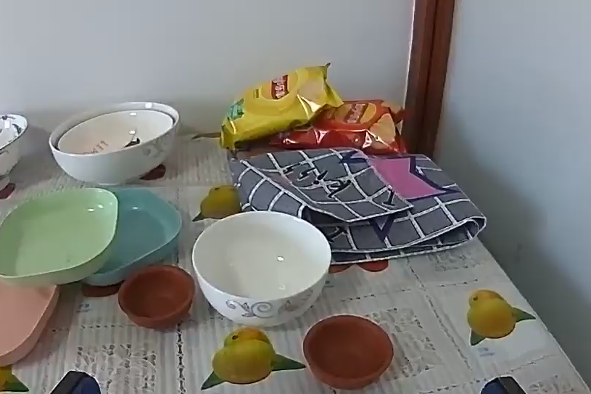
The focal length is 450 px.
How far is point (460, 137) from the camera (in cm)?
71.5
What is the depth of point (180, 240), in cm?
49.4
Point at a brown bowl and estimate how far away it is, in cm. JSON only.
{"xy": [346, 350], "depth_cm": 36.3}
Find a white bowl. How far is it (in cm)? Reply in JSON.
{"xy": [258, 264], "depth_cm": 43.0}
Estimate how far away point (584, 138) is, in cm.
44.4
